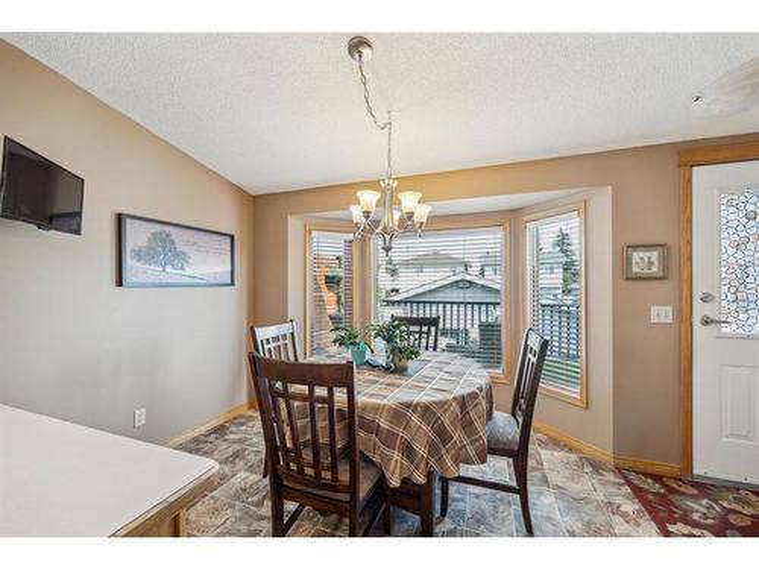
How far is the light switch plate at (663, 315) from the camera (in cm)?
231.0
